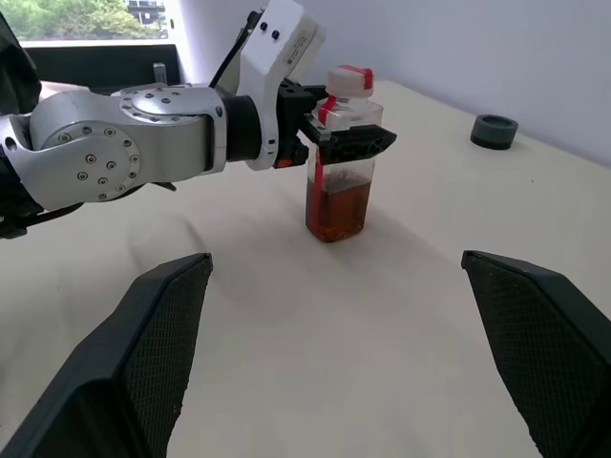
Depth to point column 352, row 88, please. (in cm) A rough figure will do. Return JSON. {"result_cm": 31}
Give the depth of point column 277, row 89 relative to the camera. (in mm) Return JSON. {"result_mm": 280}
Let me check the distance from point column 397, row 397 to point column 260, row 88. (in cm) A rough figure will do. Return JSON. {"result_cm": 24}
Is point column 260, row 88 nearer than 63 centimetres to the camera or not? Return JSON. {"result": true}
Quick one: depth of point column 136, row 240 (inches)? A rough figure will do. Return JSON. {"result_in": 15}
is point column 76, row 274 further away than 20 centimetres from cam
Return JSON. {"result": true}
